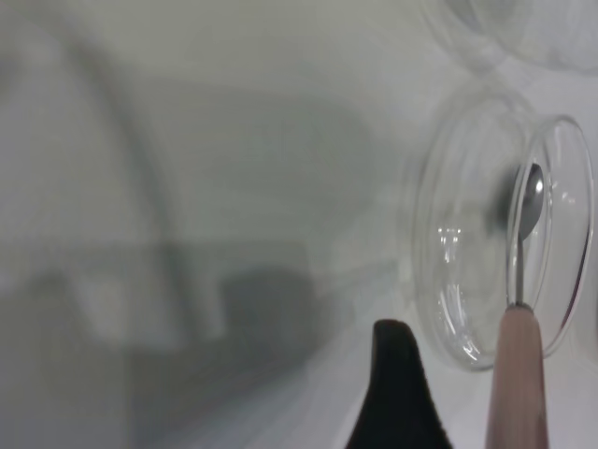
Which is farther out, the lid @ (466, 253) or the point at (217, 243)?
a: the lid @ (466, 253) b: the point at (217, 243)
a

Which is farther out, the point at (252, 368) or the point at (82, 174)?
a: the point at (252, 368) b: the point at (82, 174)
a

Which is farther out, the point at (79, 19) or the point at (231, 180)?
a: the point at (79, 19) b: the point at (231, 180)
b

